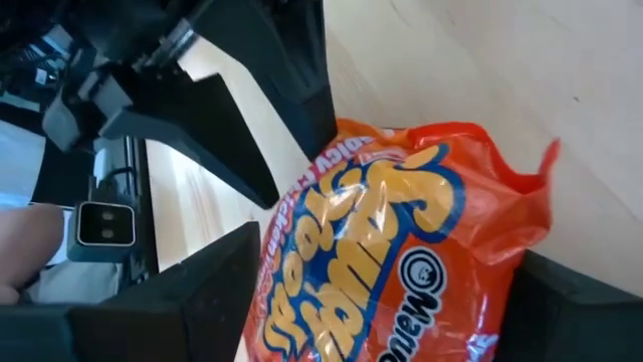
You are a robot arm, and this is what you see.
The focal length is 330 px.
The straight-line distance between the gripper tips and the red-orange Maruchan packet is 0.035 m.
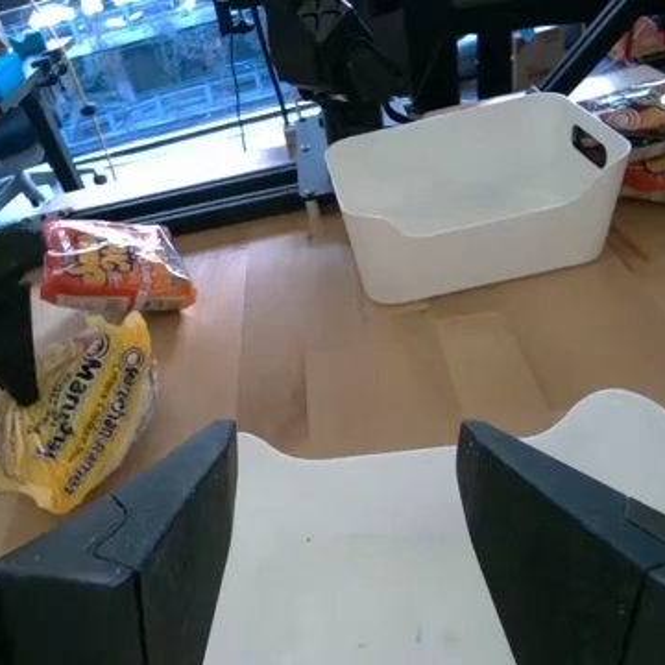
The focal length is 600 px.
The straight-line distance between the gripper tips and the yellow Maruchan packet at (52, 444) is 0.284 m.
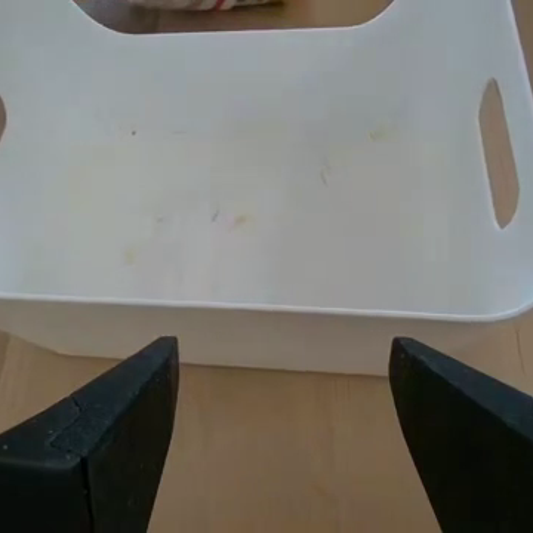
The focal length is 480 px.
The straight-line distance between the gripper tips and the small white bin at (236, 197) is 0.131 m.
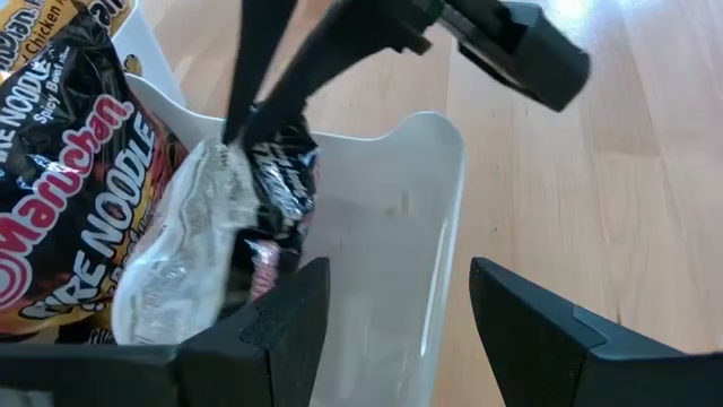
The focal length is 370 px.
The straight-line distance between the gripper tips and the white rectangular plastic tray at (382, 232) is 0.117 m.
